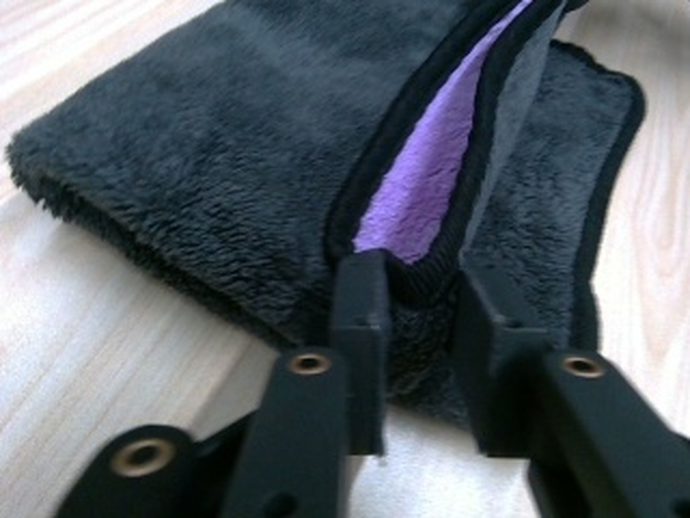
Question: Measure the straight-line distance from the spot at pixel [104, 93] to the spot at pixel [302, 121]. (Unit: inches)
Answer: 2.3 in

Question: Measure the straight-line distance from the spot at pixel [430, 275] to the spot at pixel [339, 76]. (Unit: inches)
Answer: 4.2 in

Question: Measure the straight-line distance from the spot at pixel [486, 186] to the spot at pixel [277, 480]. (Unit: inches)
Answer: 3.6 in

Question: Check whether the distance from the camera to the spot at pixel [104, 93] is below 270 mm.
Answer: Yes

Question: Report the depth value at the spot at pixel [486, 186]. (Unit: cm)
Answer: 12.0 cm

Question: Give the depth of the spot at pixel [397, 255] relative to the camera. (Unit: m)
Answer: 0.105 m

